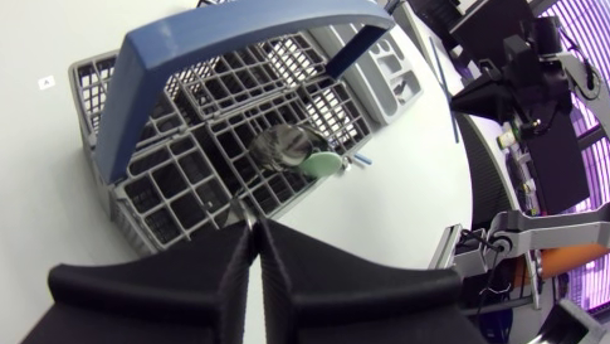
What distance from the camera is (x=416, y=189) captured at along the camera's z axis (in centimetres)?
52.7

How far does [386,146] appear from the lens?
509 mm

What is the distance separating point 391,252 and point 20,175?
482 mm

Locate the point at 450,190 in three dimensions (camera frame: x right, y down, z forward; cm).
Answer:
(36.1, 5.0, 63.7)

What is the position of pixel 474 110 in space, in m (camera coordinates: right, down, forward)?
(0.234, -0.077, 0.332)

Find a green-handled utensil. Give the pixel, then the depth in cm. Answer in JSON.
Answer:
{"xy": [298, 150], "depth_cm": 16.9}

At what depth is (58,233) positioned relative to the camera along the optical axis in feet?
0.563

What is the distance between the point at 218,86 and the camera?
0.613ft

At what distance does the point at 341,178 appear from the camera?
404mm

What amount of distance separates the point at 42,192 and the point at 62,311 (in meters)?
0.234

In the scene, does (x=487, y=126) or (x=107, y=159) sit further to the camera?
(x=487, y=126)

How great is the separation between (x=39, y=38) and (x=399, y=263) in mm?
591

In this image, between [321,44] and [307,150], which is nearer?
[307,150]

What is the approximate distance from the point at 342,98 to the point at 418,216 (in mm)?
324

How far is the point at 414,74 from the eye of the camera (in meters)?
0.658

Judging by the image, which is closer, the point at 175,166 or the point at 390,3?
the point at 175,166

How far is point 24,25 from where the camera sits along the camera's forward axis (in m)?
0.180

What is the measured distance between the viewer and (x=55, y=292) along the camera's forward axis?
3.1cm
